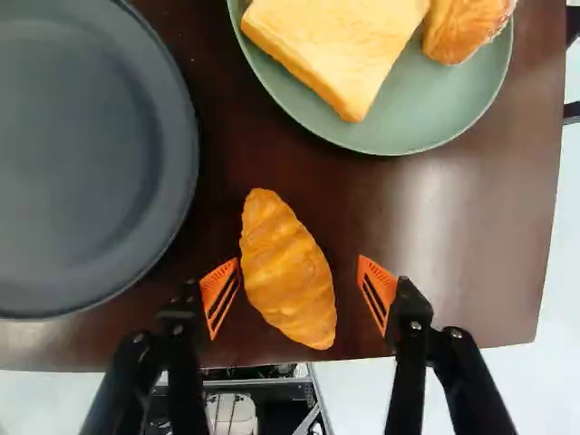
Input: Tell me the distance from the viewpoint to the bread slice @ (341, 45). Reply in plain English.
Output: 15.8 cm from the camera.
Input: How wide does the hand have to open to take the croissant @ (285, 266)? Reply in plain English.
Output: Something like 6.2 cm.
Input: how long is the thing, the croissant @ (285, 266)
Reply in plain English.
Output: 11.9 cm end to end.
Input: Estimate how far from the lens the green plate @ (428, 101) is. Reply in plain English.
Output: Looks like 19.6 cm.
